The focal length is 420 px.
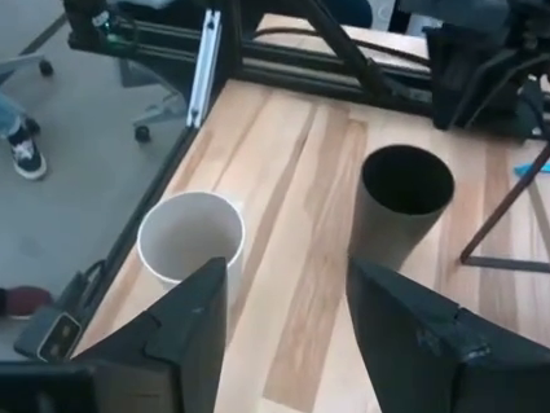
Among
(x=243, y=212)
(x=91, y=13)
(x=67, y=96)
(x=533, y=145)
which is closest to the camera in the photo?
(x=243, y=212)

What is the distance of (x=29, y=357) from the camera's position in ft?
1.147

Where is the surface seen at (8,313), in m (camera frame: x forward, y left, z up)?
(1.223, 0.810, -0.327)

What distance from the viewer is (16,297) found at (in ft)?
4.038

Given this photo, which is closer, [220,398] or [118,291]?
[220,398]

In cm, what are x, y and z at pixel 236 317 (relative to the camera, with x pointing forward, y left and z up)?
(42.0, 3.9, -11.1)

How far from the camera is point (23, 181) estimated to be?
5.171 feet

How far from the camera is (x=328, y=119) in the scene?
1.901ft

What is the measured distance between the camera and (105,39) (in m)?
0.651

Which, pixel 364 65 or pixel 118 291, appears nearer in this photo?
pixel 118 291

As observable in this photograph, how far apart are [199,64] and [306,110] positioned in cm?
15.9

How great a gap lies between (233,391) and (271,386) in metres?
0.034

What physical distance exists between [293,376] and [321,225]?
16.6cm

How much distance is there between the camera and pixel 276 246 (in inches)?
18.35

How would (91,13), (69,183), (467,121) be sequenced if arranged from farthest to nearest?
(69,183) → (91,13) → (467,121)

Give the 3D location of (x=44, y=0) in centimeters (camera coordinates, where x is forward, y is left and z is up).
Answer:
(237.2, 137.0, 122.4)

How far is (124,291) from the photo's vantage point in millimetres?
434

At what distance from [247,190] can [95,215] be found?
116.5 cm

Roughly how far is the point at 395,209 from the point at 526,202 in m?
0.193

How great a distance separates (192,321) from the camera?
7.0cm

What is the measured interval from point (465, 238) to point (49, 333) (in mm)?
428

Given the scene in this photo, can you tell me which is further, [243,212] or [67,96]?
[67,96]

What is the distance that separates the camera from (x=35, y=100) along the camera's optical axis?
6.070 feet
